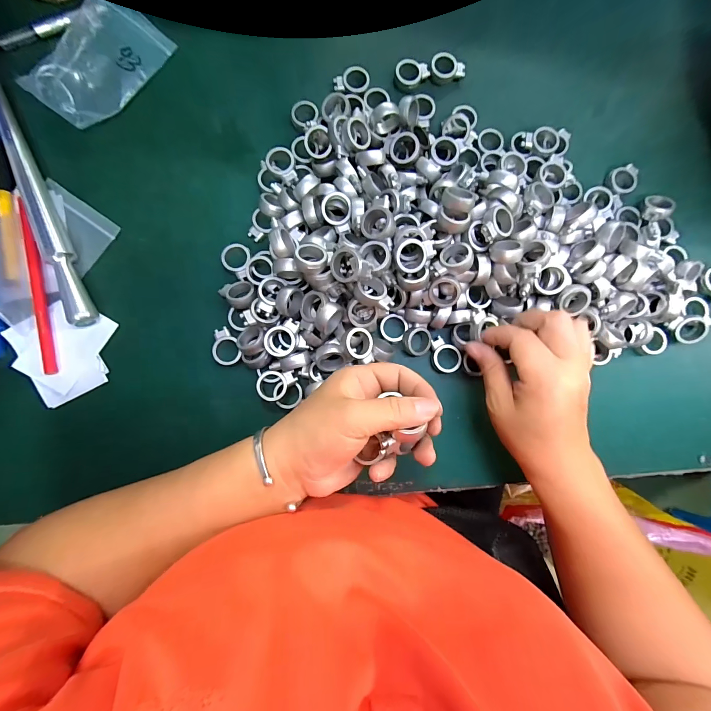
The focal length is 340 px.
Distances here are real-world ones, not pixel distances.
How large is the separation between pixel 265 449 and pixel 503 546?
28.2cm

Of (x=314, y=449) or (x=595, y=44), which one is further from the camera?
(x=595, y=44)

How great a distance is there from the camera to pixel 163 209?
0.314 metres

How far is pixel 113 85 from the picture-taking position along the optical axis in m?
0.309

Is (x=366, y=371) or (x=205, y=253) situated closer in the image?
(x=366, y=371)

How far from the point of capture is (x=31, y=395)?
29.2 centimetres

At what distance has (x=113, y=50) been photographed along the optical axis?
11.96 inches

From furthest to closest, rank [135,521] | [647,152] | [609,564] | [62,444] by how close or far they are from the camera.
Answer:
[647,152] > [62,444] > [609,564] > [135,521]

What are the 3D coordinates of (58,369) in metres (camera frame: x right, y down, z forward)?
(-0.258, 0.012, 0.295)

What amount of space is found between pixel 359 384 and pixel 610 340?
0.772 feet

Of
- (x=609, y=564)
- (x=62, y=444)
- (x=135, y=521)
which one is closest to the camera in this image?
(x=135, y=521)

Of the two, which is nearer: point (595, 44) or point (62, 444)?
point (62, 444)

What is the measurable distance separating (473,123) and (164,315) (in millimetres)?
341

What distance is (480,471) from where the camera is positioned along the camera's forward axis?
0.309 meters

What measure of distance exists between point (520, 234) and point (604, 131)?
0.610 ft

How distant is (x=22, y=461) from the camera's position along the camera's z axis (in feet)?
0.970

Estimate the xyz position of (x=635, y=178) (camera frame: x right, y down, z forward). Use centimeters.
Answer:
(27.3, -17.2, 33.1)

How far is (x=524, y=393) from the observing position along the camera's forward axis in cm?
23.9

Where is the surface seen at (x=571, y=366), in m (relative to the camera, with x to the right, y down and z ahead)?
(0.150, 0.008, 0.235)

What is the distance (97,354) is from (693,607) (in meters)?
0.502

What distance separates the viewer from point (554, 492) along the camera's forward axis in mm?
246

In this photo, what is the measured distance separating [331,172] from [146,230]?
0.584ft

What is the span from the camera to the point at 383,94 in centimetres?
32.5
